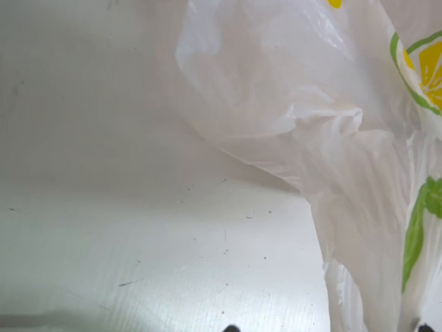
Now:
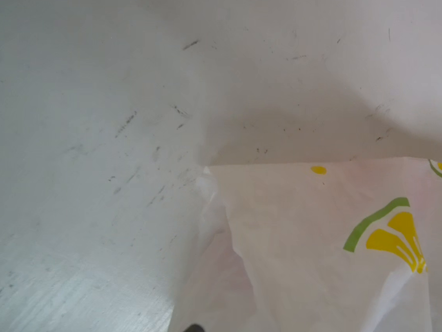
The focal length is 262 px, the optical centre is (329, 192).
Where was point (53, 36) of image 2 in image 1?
out of view
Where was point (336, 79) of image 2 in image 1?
out of view
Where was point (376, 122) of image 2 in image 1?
out of view
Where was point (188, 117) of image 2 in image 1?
out of view
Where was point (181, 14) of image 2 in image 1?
out of view
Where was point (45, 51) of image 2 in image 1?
out of view
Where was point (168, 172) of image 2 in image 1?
out of view
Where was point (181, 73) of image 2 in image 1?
out of view
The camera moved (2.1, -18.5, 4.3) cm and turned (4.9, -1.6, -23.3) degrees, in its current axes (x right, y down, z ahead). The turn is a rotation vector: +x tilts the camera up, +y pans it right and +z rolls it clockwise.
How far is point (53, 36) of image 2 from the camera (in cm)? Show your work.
In image 1: out of view, so can't triangulate
Depth by eye ~ 15.3 cm
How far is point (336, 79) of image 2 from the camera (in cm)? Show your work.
In image 1: out of view, so can't triangulate
Depth by eye ~ 24.6 cm
